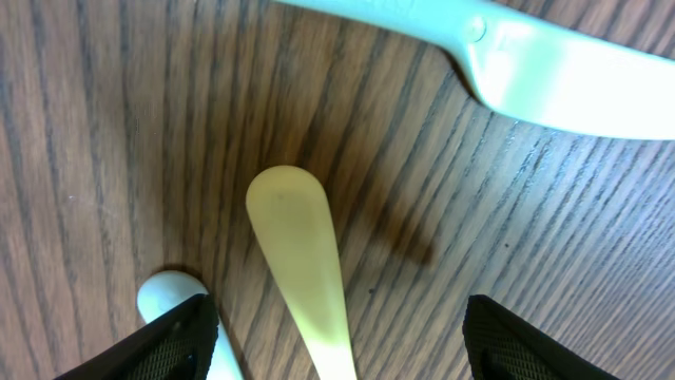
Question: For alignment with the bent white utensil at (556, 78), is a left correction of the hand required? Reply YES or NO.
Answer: NO

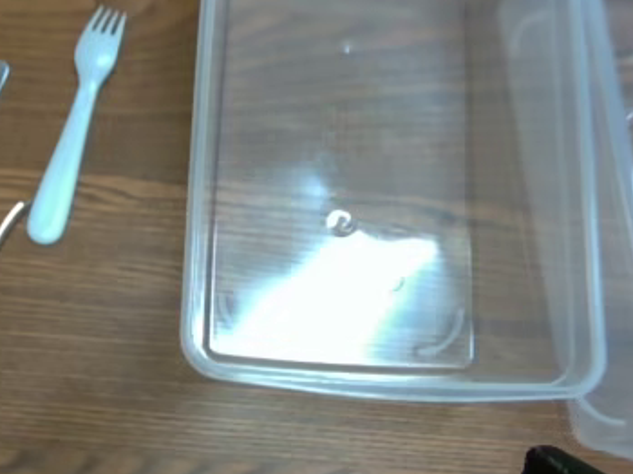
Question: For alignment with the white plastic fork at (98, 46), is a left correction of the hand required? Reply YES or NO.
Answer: YES

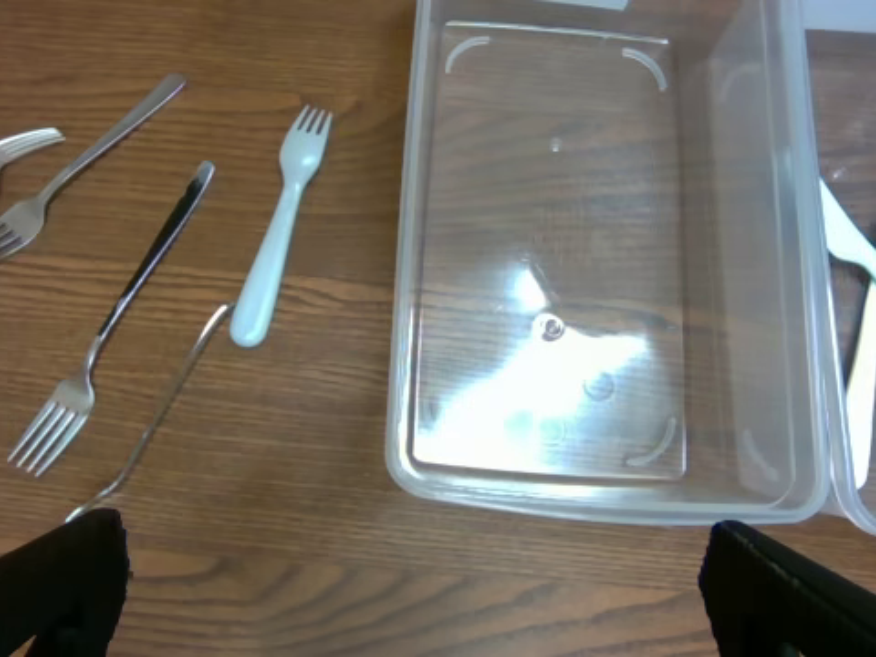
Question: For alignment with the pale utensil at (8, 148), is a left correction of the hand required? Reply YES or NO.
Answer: YES

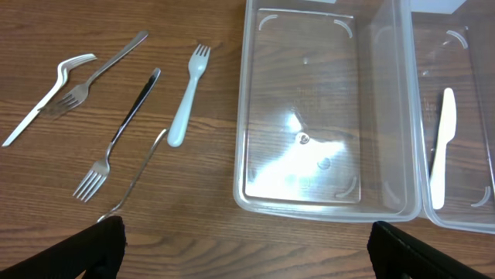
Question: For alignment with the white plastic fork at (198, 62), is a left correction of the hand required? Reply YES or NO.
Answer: YES

